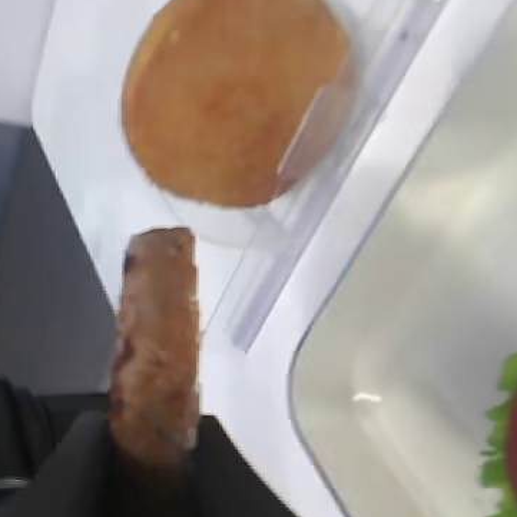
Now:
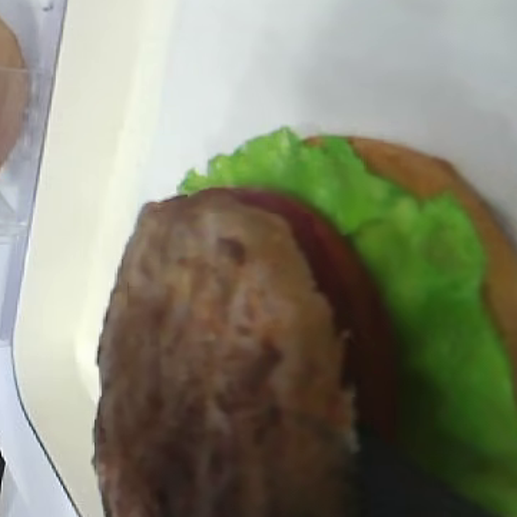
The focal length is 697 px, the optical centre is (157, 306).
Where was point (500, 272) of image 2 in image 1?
out of view
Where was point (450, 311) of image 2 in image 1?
out of view
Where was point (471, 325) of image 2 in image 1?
out of view
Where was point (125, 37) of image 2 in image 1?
out of view
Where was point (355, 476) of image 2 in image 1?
on the gripper
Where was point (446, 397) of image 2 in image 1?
out of view
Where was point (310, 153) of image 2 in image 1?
out of view
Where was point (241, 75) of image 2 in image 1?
out of view
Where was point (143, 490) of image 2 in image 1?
out of view
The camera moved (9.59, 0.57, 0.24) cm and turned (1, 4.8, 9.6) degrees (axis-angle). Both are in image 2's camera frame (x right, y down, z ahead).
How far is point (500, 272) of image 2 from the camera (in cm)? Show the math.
In image 1: out of view, so can't triangulate
Depth by eye ≈ 12.0 cm
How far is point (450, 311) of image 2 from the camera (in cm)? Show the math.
In image 1: out of view, so can't triangulate
Depth by eye ≈ 12.0 cm
